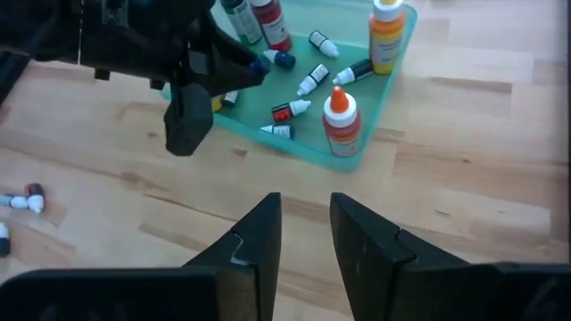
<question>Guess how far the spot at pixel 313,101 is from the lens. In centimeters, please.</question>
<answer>About 36.5 cm.</answer>
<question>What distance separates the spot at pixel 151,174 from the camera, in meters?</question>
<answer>Estimated at 0.390 m.</answer>
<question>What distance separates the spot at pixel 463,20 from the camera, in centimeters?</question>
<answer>The camera is 35.1 cm from the spot at pixel 463,20.</answer>
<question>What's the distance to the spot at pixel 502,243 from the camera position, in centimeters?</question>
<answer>Roughly 26.0 cm from the viewpoint.</answer>
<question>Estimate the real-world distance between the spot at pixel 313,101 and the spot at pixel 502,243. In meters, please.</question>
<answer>Looks like 0.244 m.</answer>
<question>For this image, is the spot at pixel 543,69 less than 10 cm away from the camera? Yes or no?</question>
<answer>No</answer>
